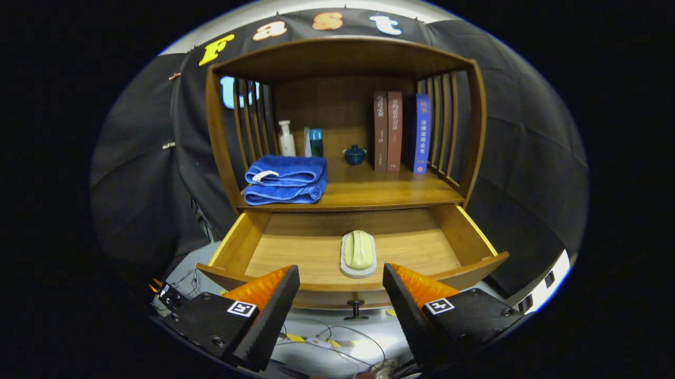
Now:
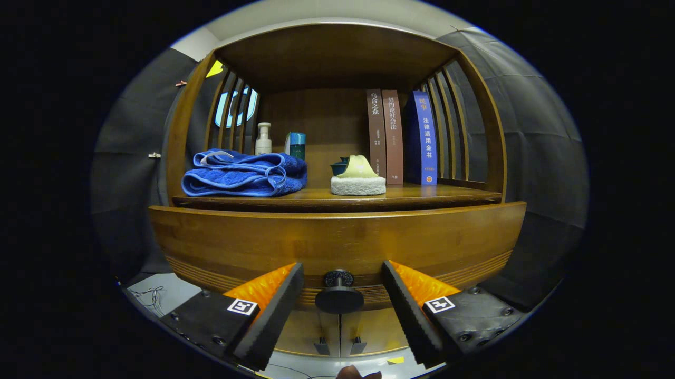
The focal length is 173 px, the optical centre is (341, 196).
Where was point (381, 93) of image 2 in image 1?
[386, 96]
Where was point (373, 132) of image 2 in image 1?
[377, 131]
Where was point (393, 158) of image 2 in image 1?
[393, 153]
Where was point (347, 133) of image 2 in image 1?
[356, 119]
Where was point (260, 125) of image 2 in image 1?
[281, 123]
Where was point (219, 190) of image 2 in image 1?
[275, 200]
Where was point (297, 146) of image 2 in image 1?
[316, 141]
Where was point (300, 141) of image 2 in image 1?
[318, 137]
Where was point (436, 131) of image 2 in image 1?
[433, 129]
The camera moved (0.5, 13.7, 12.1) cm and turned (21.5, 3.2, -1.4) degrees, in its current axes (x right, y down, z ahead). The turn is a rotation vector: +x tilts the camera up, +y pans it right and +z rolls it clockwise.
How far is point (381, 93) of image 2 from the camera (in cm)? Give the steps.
In image 1: (386, 96)
Lens distortion: too large to triangulate
Depth ≈ 33.1 cm
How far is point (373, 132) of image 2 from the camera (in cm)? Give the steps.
In image 1: (377, 131)
Lens distortion: too large to triangulate
Depth ≈ 34.9 cm
